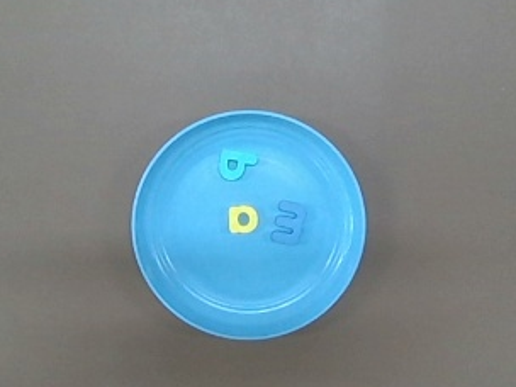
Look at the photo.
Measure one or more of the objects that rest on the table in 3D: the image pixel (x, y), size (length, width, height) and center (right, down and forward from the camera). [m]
1. blue plate: [248, 224], [0.191, 0.189, 0.021], [-0.008, 0.028, 0.568] m

